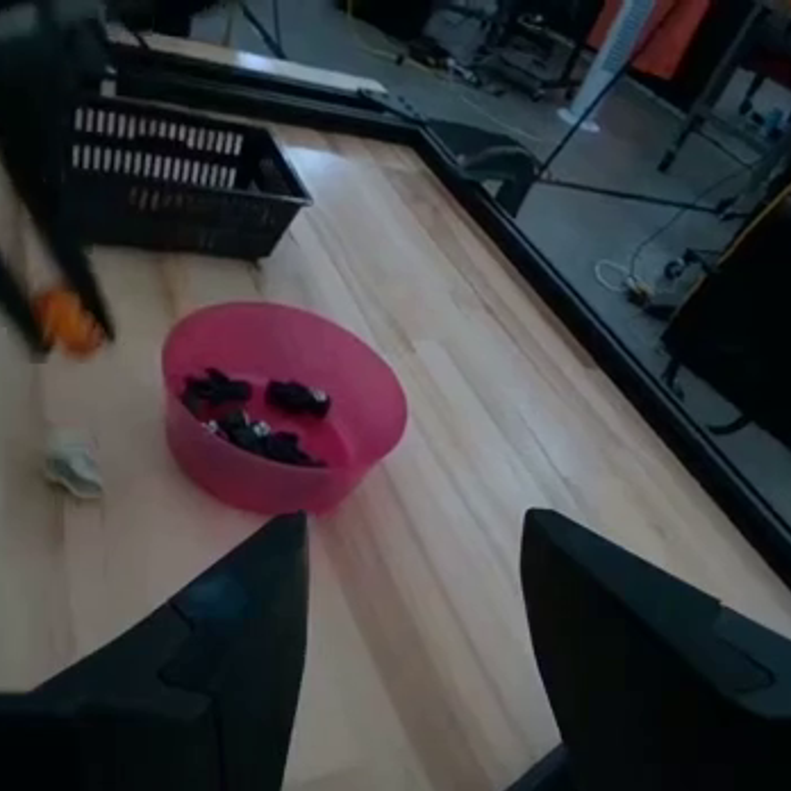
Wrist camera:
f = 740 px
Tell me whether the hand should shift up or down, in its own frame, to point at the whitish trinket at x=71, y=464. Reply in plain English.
You'd move down.
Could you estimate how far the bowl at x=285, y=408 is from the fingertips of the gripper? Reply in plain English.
I estimate 289 millimeters.
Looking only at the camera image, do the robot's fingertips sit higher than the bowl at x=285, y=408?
No.
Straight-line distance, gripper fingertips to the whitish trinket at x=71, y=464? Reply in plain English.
About 241 millimeters from the whitish trinket at x=71, y=464.
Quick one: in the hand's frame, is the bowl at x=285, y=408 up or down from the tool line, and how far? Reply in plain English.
Go 81 millimeters down.
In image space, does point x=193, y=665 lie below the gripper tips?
Yes.
